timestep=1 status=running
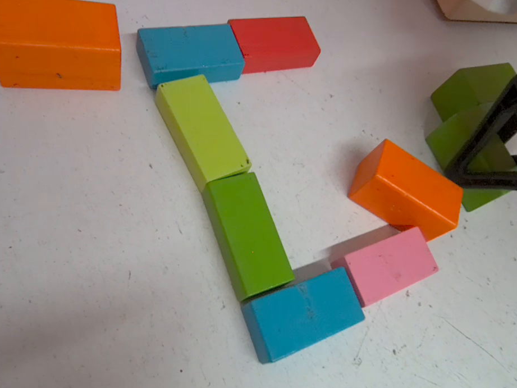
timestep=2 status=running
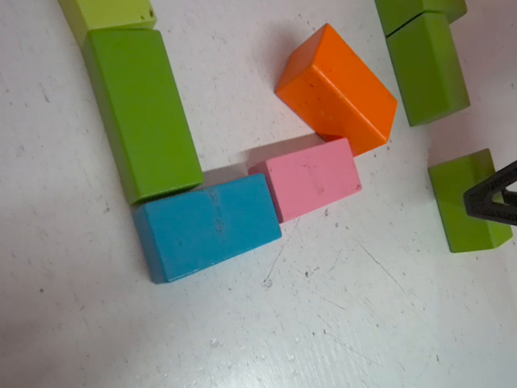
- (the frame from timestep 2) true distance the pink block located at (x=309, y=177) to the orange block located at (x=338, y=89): 4.2 centimeters
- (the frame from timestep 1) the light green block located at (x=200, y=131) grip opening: 3.2 centimeters
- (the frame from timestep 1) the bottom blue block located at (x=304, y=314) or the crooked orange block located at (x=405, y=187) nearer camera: the bottom blue block
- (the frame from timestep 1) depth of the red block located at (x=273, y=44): 24.4 centimeters
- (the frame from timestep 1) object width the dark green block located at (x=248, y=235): 3.1 centimeters
